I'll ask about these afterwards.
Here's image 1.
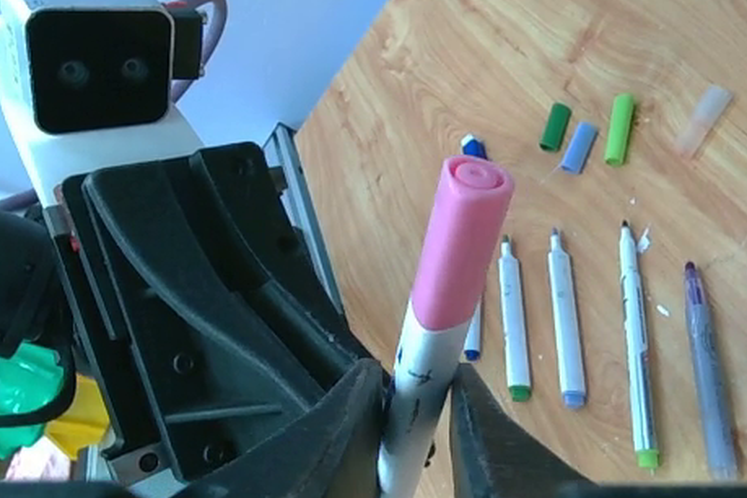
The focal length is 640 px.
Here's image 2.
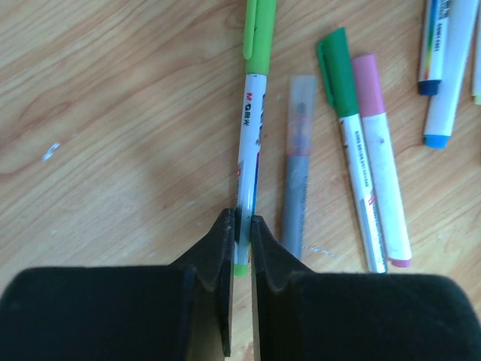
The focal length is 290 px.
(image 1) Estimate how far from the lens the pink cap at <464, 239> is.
approximately 10.6 cm
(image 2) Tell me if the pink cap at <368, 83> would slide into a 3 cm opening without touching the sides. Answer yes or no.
yes
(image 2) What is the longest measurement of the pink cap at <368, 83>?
approximately 3.1 cm
